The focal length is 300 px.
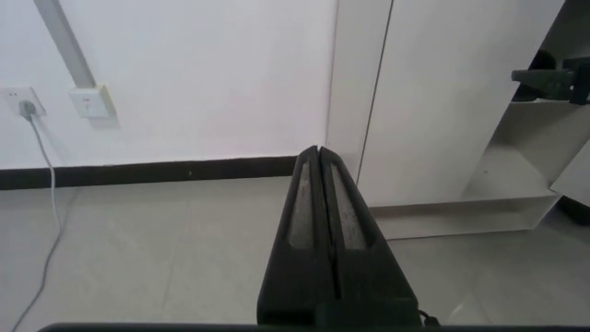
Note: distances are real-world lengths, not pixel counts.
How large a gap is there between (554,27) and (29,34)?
3.161 feet

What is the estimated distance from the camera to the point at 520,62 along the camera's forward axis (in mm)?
400

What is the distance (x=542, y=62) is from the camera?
1.791 ft

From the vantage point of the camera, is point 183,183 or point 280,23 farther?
point 183,183

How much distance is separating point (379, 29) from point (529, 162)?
522mm

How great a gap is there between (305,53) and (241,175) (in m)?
0.325

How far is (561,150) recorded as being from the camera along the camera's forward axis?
0.568m

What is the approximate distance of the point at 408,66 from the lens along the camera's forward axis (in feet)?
1.259

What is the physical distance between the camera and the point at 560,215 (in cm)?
70.7

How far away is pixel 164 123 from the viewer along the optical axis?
64.6 cm

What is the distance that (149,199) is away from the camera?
70.0 centimetres

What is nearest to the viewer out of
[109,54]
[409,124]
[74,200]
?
[409,124]

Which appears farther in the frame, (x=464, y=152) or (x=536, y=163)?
(x=536, y=163)

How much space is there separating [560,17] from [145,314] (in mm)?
937

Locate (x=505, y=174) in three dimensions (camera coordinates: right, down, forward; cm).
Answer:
(44.6, 1.4, 62.6)

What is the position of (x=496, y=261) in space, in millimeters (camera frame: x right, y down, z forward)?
(424, 196, 621)

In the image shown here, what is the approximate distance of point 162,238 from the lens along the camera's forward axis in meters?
0.632

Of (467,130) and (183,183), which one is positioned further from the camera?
(183,183)

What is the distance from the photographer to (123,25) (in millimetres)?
529

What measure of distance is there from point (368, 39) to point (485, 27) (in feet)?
0.464

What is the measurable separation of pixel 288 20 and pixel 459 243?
58.2 centimetres

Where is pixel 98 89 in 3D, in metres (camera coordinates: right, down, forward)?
(-0.377, -0.150, 0.574)

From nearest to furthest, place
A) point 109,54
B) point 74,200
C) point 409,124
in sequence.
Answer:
point 409,124 → point 109,54 → point 74,200
